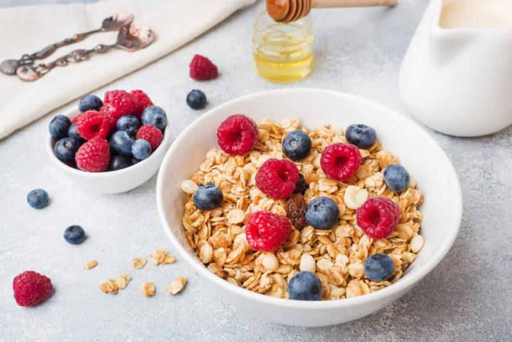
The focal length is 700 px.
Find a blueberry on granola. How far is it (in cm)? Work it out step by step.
Pixel: (379, 267)
Endpoints: (364, 270), (394, 264)
Size in the image = sqrt((394 - 364)^2 + (270 - 264)^2) = 31 px
True size: about 1.4 cm
Depth = focal length * true size / size in the image = 700 * 1.4 / 31 = 31.6 cm
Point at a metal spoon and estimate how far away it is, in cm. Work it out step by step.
Pixel: (123, 42)
Endpoints: (18, 75), (153, 32)
Size in the image = sqrt((153 - 18)^2 + (75 - 32)^2) = 142 px
True size: about 10.3 cm
Depth = focal length * true size / size in the image = 700 * 10.3 / 142 = 50.8 cm
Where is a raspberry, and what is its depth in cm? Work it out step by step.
Pixel: (267, 230)
Endpoints: (245, 234), (291, 227)
Size in the image = sqrt((291 - 245)^2 + (234 - 227)^2) = 47 px
True size: about 2.2 cm
Depth = focal length * true size / size in the image = 700 * 2.2 / 47 = 32.8 cm
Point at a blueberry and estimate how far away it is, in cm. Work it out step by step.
Pixel: (361, 136)
Endpoints: (345, 132), (376, 139)
Size in the image = sqrt((376 - 345)^2 + (139 - 132)^2) = 32 px
True size: about 1.7 cm
Depth = focal length * true size / size in the image = 700 * 1.7 / 32 = 37.2 cm
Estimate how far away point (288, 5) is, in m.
0.45
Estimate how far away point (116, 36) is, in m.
0.52
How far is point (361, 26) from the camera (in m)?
0.53
